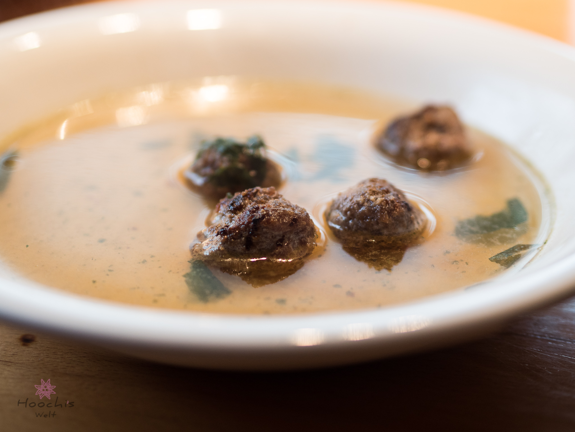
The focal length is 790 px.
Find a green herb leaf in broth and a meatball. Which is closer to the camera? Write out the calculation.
Green herb leaf in broth: at (495, 225), depth ≈ 22.2 cm
Meatball: at (257, 236), depth ≈ 20.0 cm
Compare the depths: 20.0 < 22.2
Closer: meatball
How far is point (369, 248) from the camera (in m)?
0.209
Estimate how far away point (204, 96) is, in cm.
29.3
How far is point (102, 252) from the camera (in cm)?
20.9
